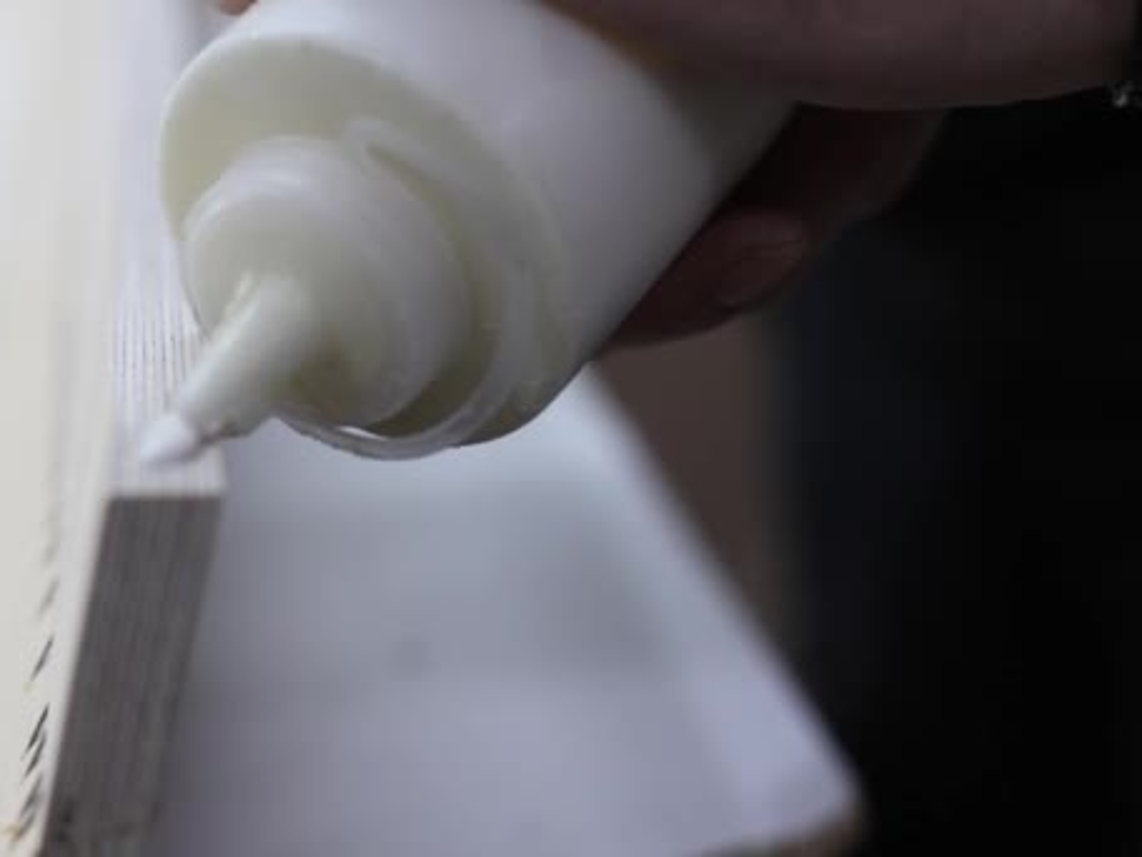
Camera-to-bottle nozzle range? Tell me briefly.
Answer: About 227 mm.
